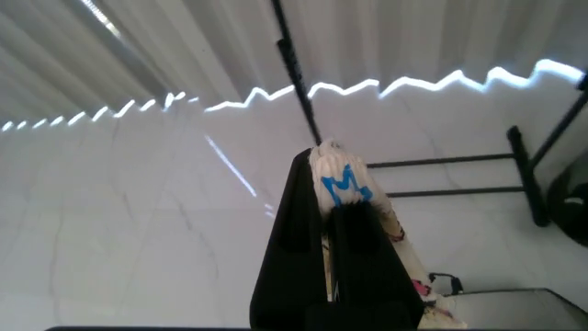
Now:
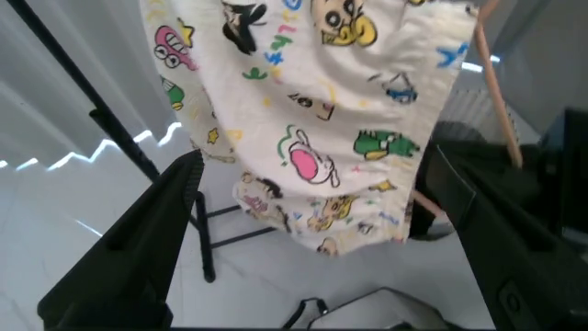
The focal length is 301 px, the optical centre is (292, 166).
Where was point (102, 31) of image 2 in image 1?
out of view
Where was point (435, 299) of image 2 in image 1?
out of view
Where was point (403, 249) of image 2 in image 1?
[570, 257]
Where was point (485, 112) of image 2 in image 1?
out of view
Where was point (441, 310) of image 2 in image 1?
out of view
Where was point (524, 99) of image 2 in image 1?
out of view
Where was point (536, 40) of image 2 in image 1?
out of view
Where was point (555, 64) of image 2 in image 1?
out of view
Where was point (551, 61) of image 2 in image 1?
out of view
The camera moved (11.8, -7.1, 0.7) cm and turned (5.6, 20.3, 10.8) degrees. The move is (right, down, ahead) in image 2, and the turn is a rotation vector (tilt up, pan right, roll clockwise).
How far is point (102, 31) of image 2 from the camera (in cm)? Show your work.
Match in image 1: out of view, so can't triangulate
Depth ≈ 100.2 cm
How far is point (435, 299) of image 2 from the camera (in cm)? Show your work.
Match in image 1: out of view, so can't triangulate
Depth ≈ 107.4 cm
